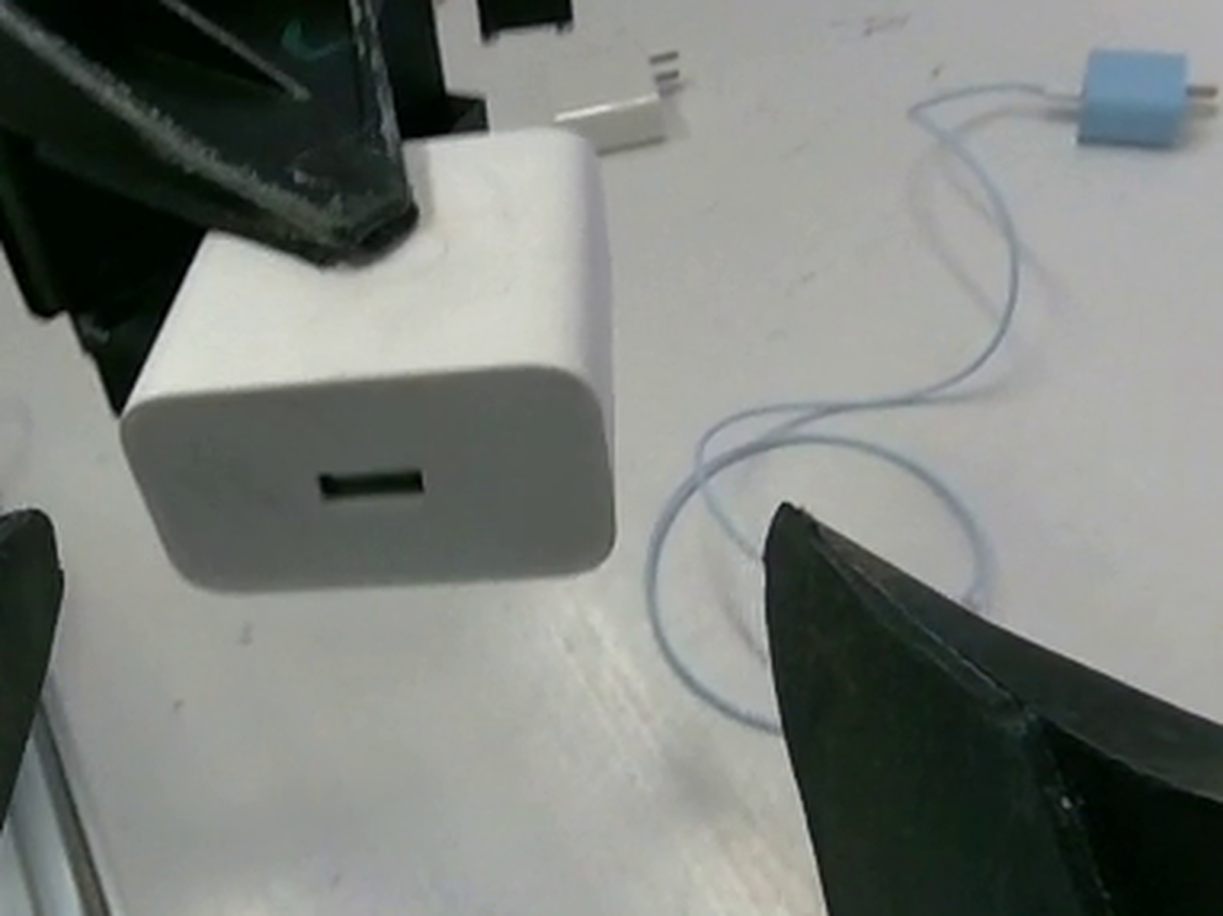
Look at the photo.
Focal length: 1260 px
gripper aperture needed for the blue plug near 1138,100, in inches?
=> Approximately 1.6 inches.
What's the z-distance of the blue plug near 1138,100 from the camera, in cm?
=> Approximately 57.1 centimeters.
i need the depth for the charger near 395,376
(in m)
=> Approximately 0.130 meters.
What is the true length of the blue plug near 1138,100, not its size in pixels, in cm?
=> Approximately 6.2 centimeters.
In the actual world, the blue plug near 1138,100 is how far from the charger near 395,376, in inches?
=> Approximately 22.1 inches.
